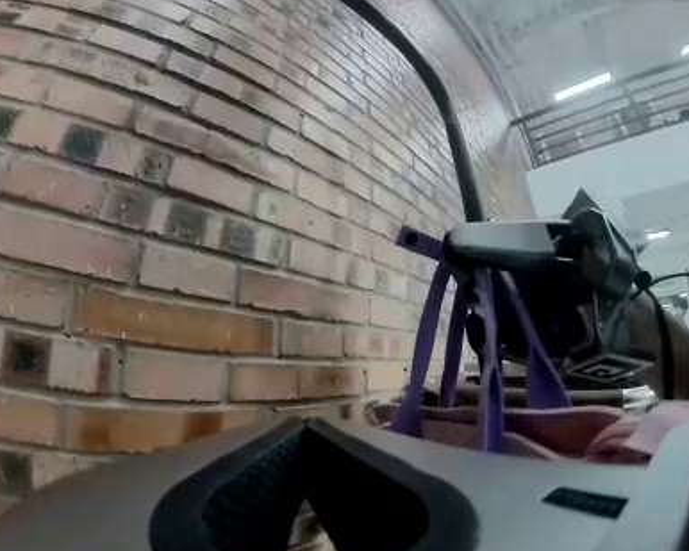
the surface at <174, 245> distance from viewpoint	282 mm.
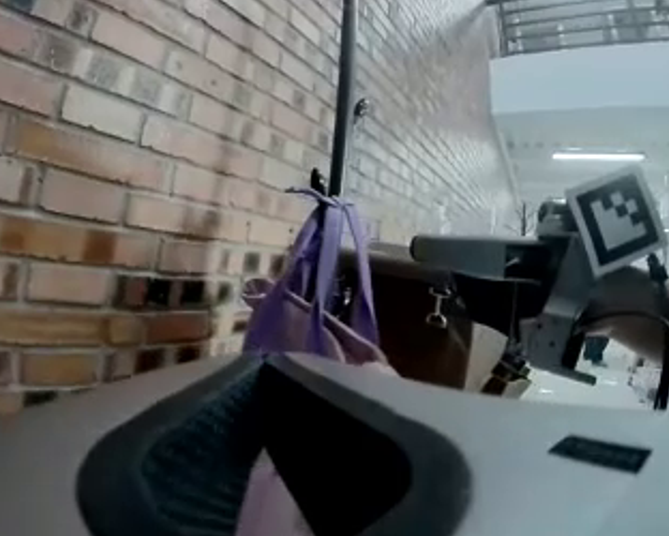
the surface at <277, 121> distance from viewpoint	634 mm.
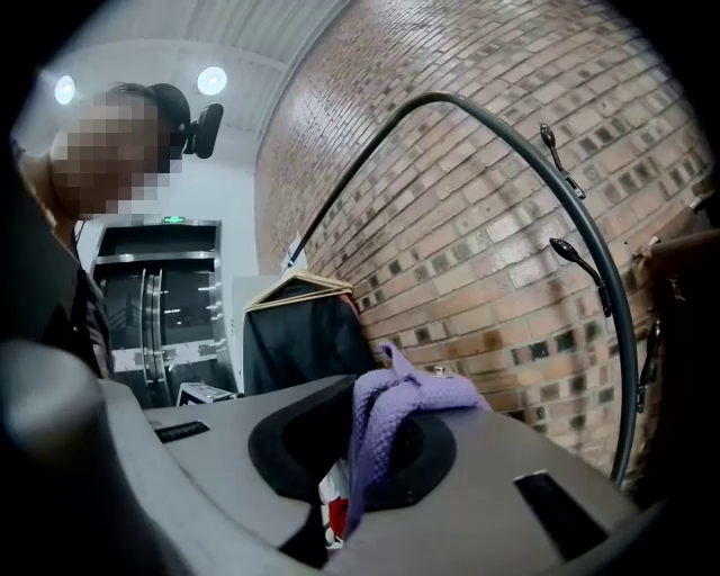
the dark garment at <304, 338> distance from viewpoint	624 mm.
